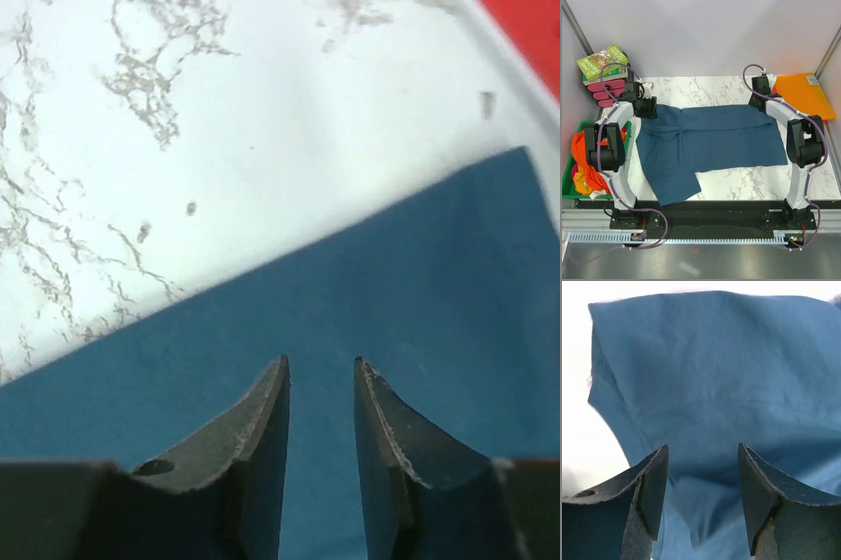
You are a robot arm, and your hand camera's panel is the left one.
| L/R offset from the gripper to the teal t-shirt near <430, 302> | 0.047 meters right |
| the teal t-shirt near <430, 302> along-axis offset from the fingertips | 0.058 meters |
